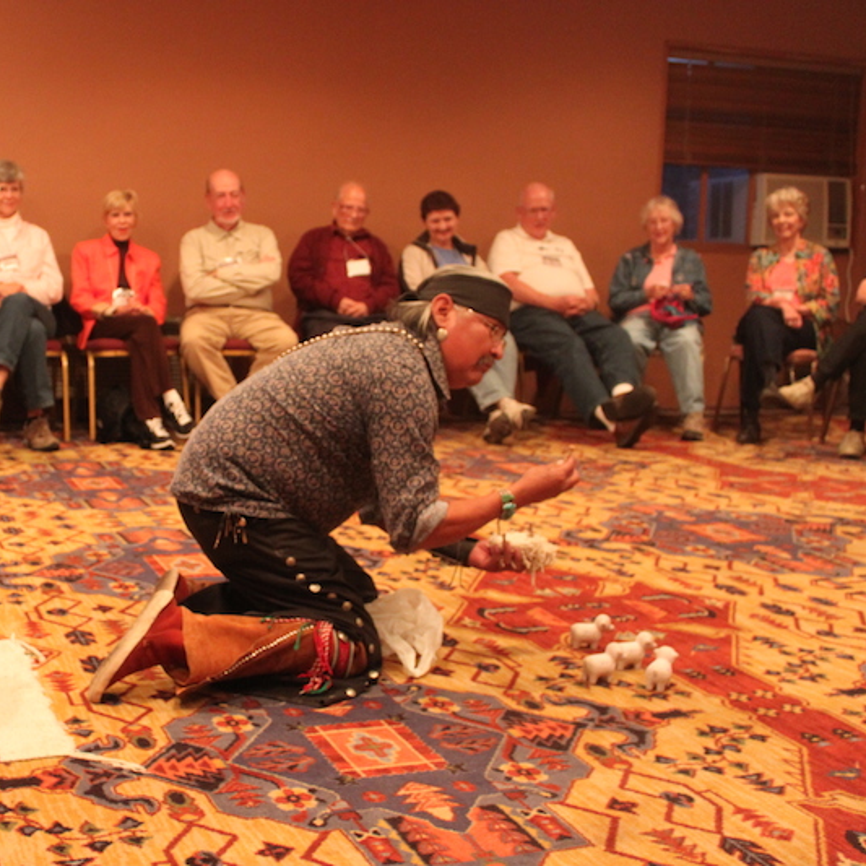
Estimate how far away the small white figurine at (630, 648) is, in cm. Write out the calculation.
Edge pixels: (605, 653), (655, 637)
Physical span ≈ 11.8 cm
Span in pixels = √((655 − 605)² + (653 − 637)²) = 52 px
Focal length ≈ 1170 px
Distance from the camera = focal length × physical span ÷ span in pixels = 1170 × 11.8 ÷ 52 = 265.5 cm
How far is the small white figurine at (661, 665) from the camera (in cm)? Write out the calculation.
Edge pixels: (668, 646), (653, 691)
Physical span ≈ 10.3 cm
Span in pixels = √((668 − 653)² + (691 − 646)²) = 47 px
Distance from the camera = focal length × physical span ÷ span in pixels = 1170 × 10.3 ÷ 47 = 256.4 cm
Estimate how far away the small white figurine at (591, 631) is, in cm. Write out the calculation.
Edge pixels: (569, 627), (613, 627)
Physical span ≈ 10.5 cm
Span in pixels = 613 − 569 = 44 px
Distance from the camera = focal length × physical span ÷ span in pixels = 1170 × 10.5 ÷ 44 = 279.2 cm
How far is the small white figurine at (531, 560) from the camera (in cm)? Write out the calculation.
Edge pixels: (491, 536), (535, 583)
Physical span ≈ 13.9 cm
Span in pixels = √((535 − 491)² + (583 − 536)²) = 64 px
Distance from the camera = focal length × physical span ÷ span in pixels = 1170 × 13.9 ÷ 64 = 254.1 cm
